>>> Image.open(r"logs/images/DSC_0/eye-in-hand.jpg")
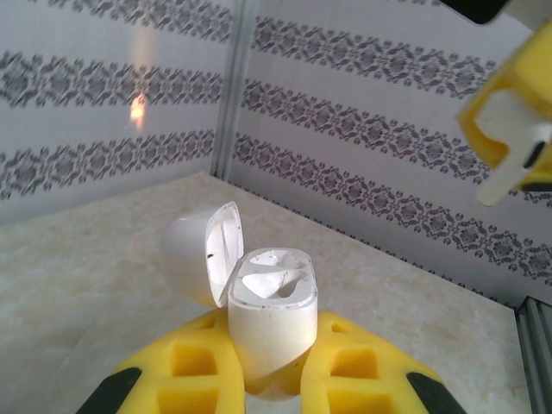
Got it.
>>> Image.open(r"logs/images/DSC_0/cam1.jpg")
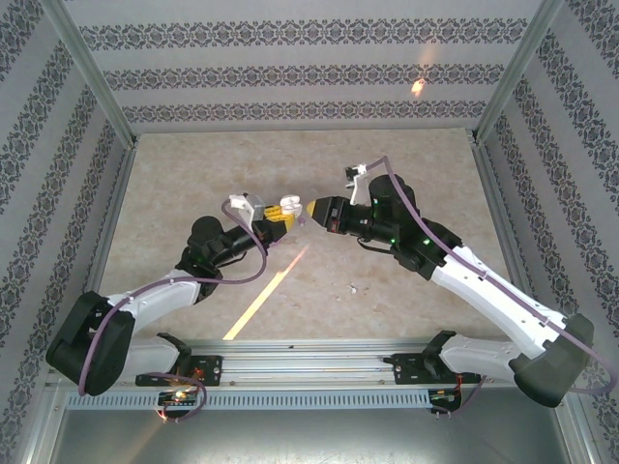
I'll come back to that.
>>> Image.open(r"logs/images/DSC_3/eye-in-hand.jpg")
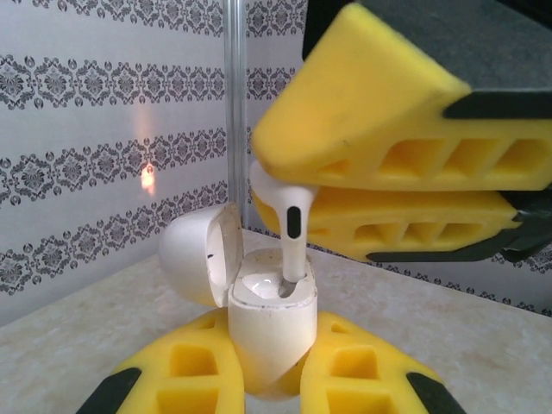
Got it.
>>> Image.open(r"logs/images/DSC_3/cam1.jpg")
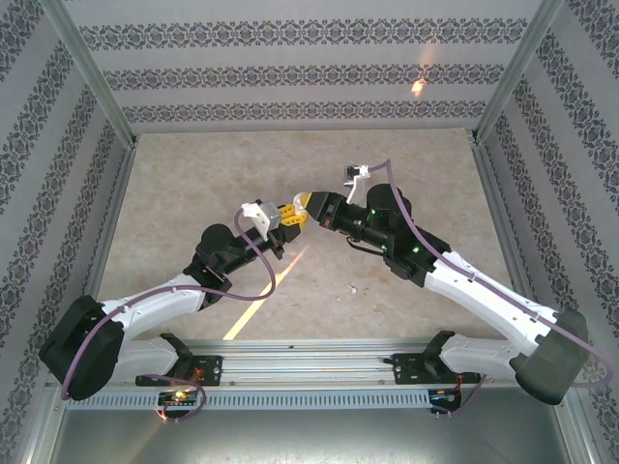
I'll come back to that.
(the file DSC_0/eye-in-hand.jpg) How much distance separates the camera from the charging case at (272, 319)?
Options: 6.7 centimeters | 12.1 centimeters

6.7 centimeters

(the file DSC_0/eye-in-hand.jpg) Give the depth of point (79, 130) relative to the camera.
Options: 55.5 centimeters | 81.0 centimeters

55.5 centimeters

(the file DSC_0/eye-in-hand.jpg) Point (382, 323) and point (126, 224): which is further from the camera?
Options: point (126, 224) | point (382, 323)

point (126, 224)

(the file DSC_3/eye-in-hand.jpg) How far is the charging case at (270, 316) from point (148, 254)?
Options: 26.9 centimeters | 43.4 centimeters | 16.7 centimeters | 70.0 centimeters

70.0 centimeters

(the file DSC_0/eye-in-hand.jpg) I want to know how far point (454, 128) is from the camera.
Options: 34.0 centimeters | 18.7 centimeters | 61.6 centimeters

61.6 centimeters

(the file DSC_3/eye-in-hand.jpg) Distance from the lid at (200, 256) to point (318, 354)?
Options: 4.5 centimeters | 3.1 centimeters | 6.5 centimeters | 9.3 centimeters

3.1 centimeters

